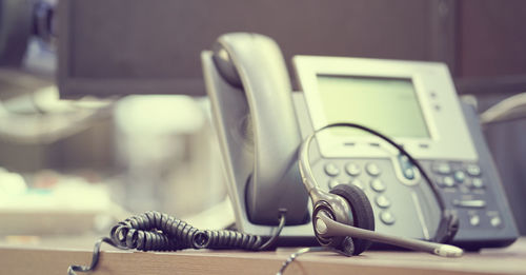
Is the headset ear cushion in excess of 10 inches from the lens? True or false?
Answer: true
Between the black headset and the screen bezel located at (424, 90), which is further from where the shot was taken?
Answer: the screen bezel
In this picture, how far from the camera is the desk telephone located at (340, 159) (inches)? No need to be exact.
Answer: 34 inches
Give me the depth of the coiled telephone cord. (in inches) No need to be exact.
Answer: 30 inches
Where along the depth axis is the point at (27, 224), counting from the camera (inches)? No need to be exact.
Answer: 52 inches
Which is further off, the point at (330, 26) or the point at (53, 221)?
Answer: the point at (53, 221)
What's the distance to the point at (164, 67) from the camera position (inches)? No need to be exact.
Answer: 44 inches
